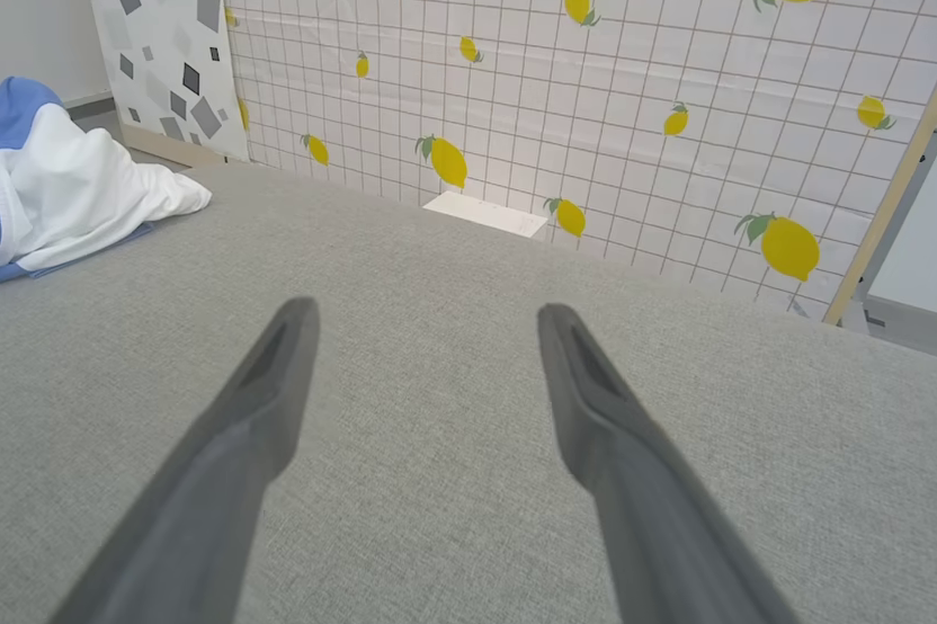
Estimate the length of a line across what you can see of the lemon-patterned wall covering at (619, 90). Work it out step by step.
Physical size ≈ 122.4 cm
Edges: (238, 90), (933, 90)
Size in pixels = 933 - 238 = 695 px
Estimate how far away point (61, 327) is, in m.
0.38
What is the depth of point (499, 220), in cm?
100.5
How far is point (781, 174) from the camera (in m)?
0.79
